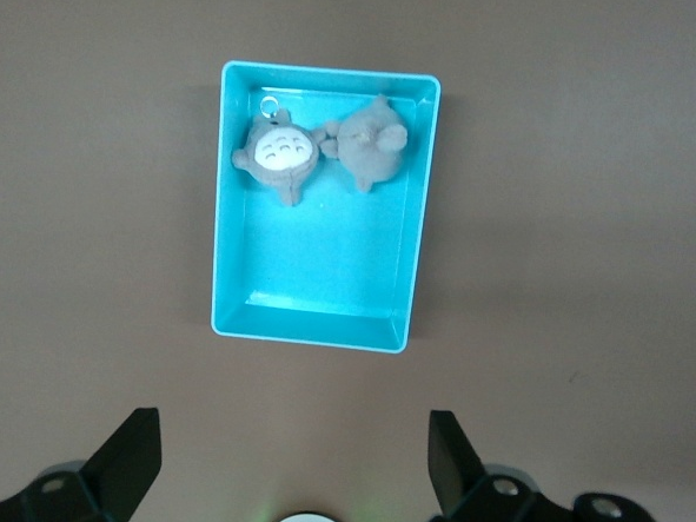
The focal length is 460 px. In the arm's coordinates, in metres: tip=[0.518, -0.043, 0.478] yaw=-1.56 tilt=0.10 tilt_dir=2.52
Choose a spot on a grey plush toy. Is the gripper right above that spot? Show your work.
Grey plush toy: at (280, 152)
Going straight down, the gripper lands at: (335, 251)
Error right in the picture ≈ -0.061 m
Error up in the picture ≈ 0.132 m
Picture right, in the arm's axes = (cos(yaw), sin(yaw)) = (cos(-1.56), sin(-1.56)) = (0.011, -1.000)
Picture up, in the arm's axes = (-sin(yaw), cos(yaw)) = (1.000, 0.011)
Move = error right * picture right + error up * picture up = -0.061 * (0.011, -1.000) + 0.132 * (1.000, 0.011) = (0.131, 0.062) m
Target = tip + move = (0.518, -0.043) + (0.131, 0.062) = (0.649, 0.019) m
Length of the move = sqrt(0.131^2 + 0.062^2) = 0.145 m
Lined up (within 0.02 m)? 0.145 >= 0.02, so no
